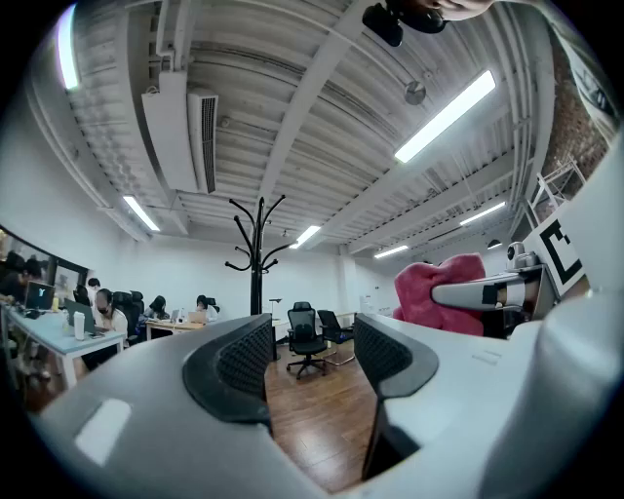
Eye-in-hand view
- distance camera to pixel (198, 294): 267 centimetres
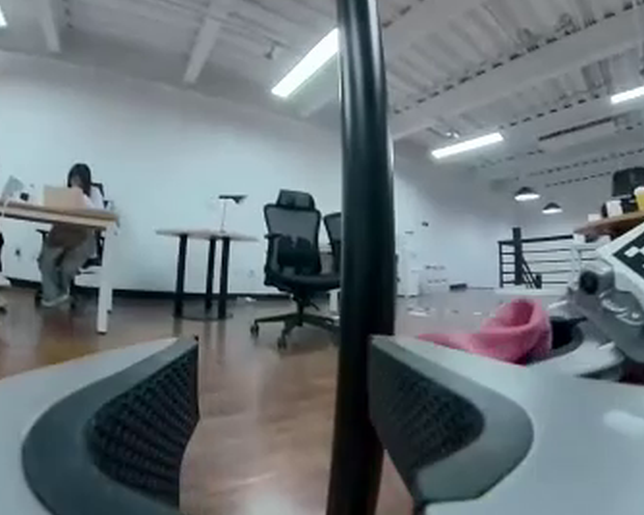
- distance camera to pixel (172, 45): 246 centimetres
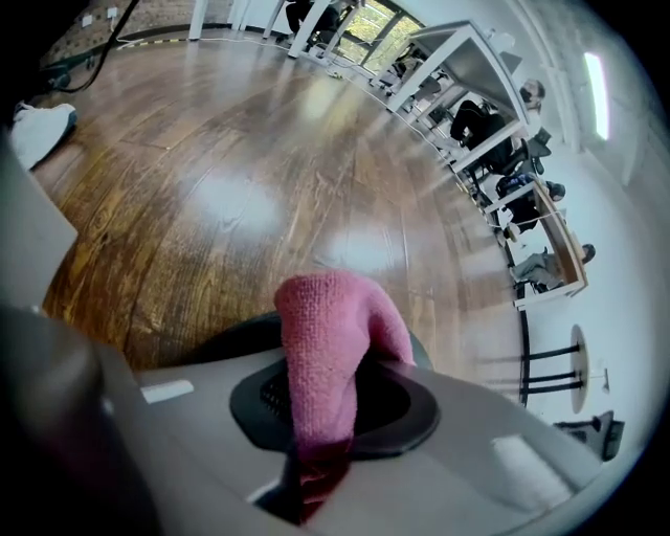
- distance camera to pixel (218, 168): 13 centimetres
